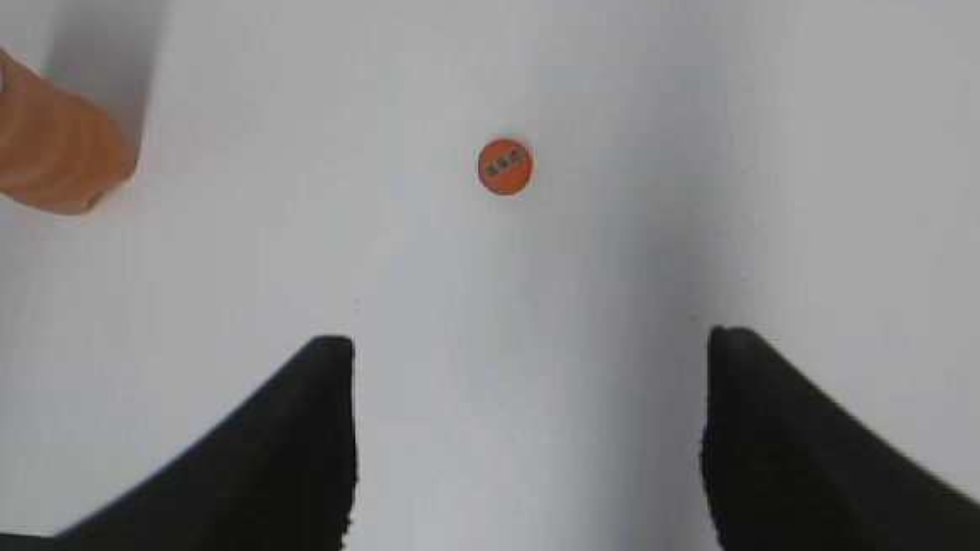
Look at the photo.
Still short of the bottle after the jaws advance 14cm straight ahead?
Yes.
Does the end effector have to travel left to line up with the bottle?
Yes.
